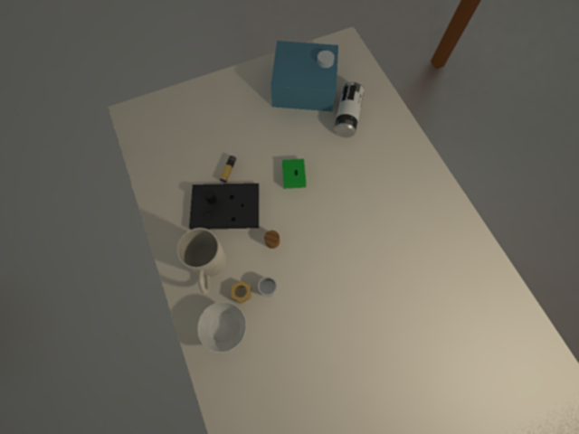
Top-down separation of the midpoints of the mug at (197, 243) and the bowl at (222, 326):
144 millimeters
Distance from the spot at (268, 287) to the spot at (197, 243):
174 millimeters
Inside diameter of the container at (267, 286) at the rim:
33 millimeters
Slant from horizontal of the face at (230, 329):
0°
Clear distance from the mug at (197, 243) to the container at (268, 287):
84 millimeters
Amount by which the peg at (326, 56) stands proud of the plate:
14 millimeters
